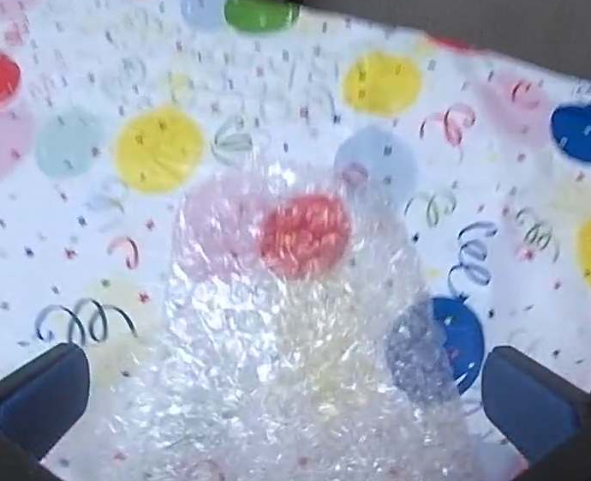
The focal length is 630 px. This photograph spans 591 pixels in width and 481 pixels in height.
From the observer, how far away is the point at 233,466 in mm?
218

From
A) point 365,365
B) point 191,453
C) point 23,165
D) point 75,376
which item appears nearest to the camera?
point 75,376

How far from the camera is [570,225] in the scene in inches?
10.93

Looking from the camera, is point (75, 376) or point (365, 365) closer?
point (75, 376)

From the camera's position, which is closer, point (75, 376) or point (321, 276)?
point (75, 376)

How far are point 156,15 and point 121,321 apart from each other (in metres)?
0.188

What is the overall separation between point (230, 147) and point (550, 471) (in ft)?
0.794

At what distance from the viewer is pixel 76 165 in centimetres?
28.5

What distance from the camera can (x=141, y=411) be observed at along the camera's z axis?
0.227 meters

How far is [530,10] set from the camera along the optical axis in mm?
1028

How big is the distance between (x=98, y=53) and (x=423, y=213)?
0.633ft

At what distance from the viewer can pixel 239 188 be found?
0.924ft

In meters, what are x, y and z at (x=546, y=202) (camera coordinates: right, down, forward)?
(0.118, -0.017, 0.283)

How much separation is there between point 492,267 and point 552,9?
3.073 feet

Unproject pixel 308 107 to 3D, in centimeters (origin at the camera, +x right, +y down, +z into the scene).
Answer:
(0.7, -6.5, 31.0)

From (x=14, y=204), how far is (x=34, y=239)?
0.024m

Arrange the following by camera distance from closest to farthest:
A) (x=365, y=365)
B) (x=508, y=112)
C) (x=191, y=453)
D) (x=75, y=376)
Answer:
(x=75, y=376) < (x=191, y=453) < (x=365, y=365) < (x=508, y=112)

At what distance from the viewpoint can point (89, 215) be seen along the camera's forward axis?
271mm

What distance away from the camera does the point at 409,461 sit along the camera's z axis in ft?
0.726

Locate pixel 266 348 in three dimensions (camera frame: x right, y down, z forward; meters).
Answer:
(-0.011, 0.041, 0.243)

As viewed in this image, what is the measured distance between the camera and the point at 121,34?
13.16 inches

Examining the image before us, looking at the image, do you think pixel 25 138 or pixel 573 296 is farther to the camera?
pixel 25 138

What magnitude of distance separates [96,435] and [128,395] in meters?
0.020
